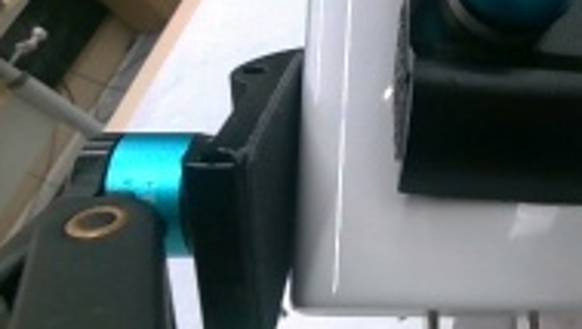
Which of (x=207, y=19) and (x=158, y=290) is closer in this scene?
(x=158, y=290)

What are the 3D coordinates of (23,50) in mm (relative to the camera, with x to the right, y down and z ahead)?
(-1257, -555, 3393)

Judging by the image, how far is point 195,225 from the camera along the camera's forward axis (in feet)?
0.26

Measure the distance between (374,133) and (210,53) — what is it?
425 mm

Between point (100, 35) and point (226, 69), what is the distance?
11.047ft

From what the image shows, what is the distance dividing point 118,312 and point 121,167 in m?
0.03

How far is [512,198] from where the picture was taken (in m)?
0.08

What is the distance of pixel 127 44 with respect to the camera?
3728 millimetres

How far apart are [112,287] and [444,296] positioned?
40 mm

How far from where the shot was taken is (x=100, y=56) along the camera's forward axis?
11.916 ft

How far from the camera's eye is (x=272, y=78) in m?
0.10

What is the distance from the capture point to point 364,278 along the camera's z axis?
0.09 metres

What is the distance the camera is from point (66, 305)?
0.209 feet

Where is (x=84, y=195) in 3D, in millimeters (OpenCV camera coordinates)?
(-24, 3, 84)

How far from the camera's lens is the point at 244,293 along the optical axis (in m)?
0.08

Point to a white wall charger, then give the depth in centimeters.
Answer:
[481,241], 8.5 centimeters

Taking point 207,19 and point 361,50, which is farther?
point 207,19

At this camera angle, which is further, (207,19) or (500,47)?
(207,19)
